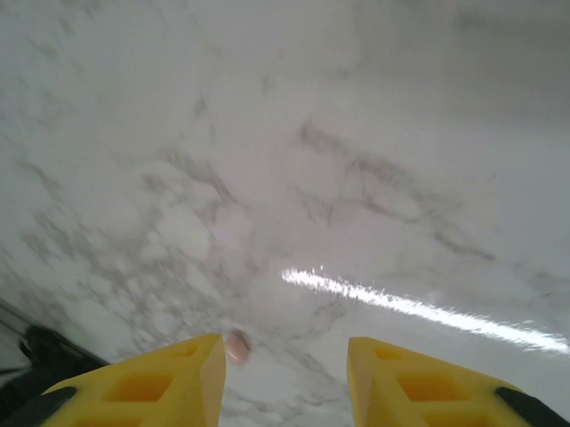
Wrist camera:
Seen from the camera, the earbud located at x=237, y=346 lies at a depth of 27.2 cm.
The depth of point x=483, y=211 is 17.3 cm.
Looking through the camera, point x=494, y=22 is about 15.6 cm away.
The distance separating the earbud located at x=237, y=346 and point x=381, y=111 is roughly 19.9 cm.
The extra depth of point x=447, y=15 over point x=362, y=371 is 8.7 cm.
